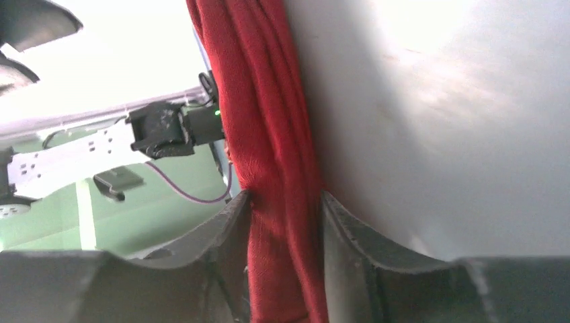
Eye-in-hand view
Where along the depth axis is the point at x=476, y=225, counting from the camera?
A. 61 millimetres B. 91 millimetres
B. 91 millimetres
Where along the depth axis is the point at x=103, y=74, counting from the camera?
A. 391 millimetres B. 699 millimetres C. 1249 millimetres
B. 699 millimetres
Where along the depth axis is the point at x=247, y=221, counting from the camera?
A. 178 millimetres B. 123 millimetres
B. 123 millimetres
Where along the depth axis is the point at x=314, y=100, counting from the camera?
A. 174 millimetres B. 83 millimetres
A. 174 millimetres
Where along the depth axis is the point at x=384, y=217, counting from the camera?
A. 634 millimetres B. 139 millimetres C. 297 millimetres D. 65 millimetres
B. 139 millimetres
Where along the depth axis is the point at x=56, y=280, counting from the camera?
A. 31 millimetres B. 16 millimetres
A. 31 millimetres
